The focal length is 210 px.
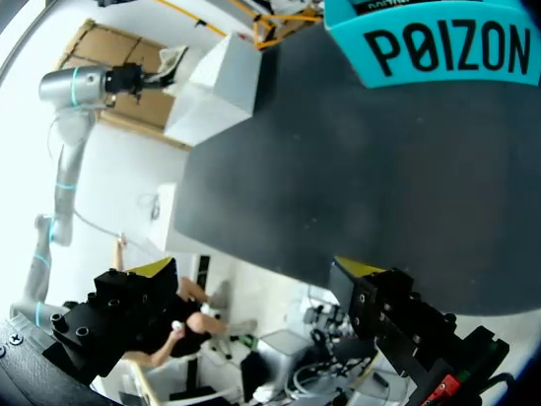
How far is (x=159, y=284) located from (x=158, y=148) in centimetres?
167.8

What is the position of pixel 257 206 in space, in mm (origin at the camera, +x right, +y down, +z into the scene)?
(-29, 8, 471)

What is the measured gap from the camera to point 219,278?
67.95 inches

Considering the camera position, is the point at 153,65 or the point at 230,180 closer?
the point at 230,180

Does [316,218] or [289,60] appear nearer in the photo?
[316,218]

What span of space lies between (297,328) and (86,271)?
1546 mm

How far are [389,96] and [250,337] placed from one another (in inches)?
64.66

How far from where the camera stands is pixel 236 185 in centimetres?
54.0

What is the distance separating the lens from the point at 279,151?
1.497 feet

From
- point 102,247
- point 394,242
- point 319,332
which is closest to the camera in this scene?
point 394,242

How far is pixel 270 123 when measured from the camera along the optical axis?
497 millimetres

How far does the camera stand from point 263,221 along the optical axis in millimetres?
448

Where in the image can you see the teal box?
[441,23]

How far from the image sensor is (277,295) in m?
1.281

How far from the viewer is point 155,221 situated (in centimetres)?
142.8

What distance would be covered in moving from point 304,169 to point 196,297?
148.6 centimetres

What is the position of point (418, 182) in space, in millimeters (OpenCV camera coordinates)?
(215, -24, 247)

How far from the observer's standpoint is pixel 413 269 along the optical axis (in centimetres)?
23.0
